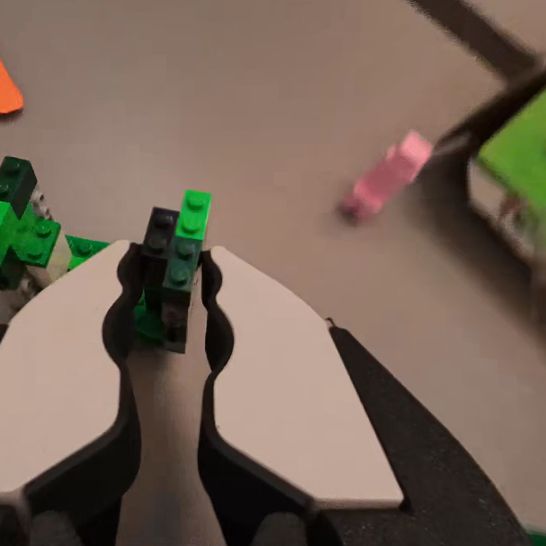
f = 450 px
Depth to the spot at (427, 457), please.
75mm
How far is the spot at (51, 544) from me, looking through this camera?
50mm
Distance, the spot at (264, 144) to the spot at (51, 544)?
216mm
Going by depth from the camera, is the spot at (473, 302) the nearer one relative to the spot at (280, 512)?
no
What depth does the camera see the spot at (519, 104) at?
249mm
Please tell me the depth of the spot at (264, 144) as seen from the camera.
240mm
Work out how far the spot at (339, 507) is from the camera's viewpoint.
65mm
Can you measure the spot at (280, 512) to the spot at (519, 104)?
242mm
